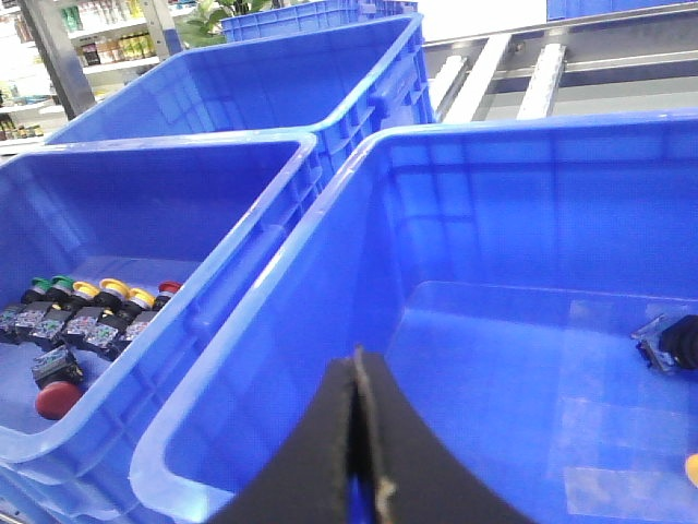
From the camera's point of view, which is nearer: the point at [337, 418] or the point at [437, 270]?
The point at [337, 418].
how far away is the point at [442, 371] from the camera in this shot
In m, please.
0.434 metres.
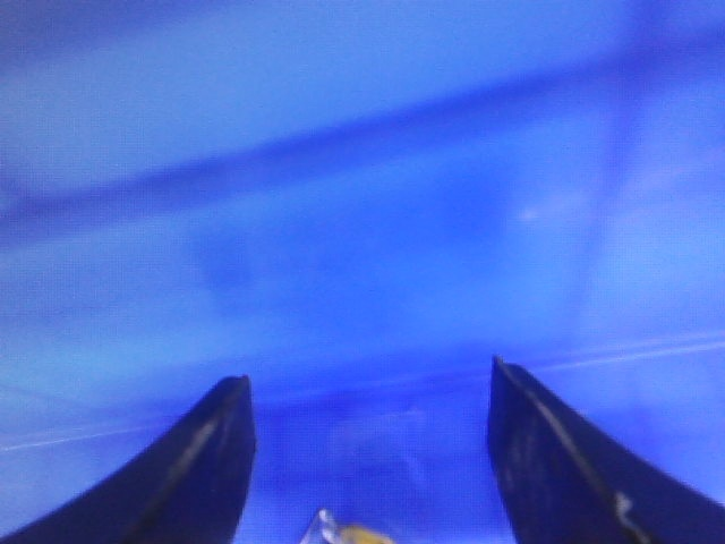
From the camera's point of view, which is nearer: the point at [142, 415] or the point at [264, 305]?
The point at [264, 305].
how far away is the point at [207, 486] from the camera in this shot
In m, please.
0.088 metres.
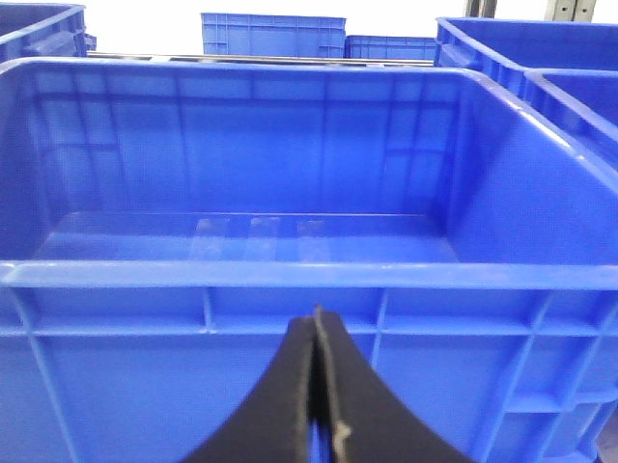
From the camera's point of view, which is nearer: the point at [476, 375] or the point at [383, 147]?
The point at [476, 375].
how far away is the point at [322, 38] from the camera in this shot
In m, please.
1.388 metres.
